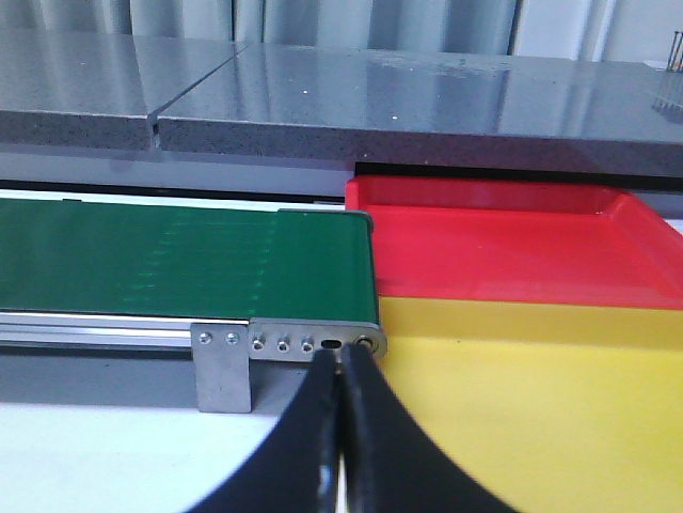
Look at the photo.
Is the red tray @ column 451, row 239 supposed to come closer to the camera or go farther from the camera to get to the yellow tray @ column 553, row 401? Closer
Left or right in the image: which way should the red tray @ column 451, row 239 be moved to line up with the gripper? Left
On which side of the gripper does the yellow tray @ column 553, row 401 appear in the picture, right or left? Right
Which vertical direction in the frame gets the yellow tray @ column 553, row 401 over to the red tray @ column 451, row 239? Up
